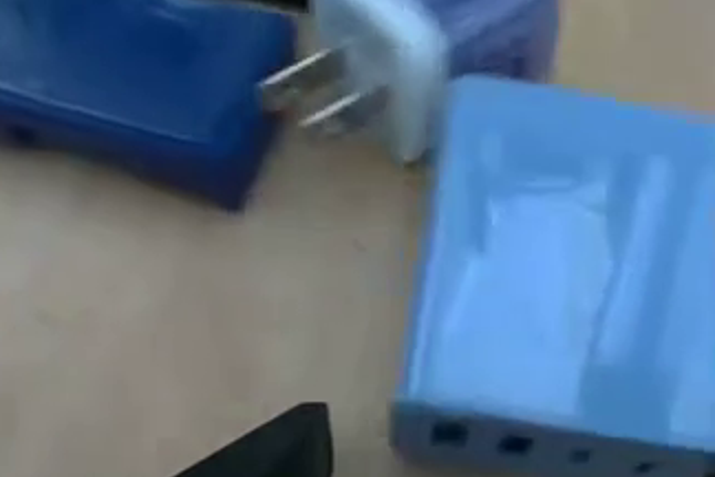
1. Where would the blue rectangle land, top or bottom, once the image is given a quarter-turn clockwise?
Top.
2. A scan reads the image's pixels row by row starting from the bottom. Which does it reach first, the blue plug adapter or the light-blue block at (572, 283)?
The light-blue block.
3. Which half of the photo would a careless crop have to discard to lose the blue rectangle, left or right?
Left.
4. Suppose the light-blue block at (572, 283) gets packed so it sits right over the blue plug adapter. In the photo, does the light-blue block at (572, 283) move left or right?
Left.
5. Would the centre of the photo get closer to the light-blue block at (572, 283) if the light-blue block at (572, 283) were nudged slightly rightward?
No.
